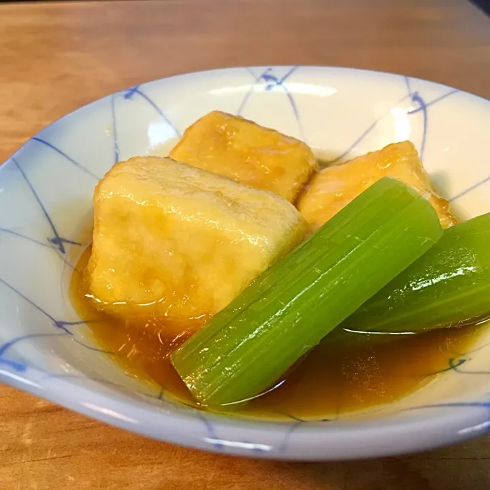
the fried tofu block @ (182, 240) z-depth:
15.2 centimetres
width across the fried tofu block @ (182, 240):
4.2 centimetres
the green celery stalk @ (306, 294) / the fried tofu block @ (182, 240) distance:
2.7 centimetres
